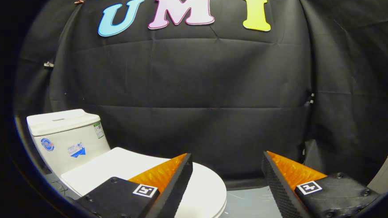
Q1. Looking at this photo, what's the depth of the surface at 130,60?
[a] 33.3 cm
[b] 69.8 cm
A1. [b]

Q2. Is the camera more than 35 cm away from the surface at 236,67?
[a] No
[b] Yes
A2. [b]

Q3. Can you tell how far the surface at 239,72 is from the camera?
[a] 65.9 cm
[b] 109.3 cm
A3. [a]

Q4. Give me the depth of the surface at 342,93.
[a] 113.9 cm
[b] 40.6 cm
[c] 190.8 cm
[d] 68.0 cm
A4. [b]

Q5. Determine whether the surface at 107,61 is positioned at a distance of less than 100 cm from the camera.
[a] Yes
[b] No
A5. [a]

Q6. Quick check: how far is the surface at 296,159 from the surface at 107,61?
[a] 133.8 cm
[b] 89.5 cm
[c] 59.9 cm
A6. [a]

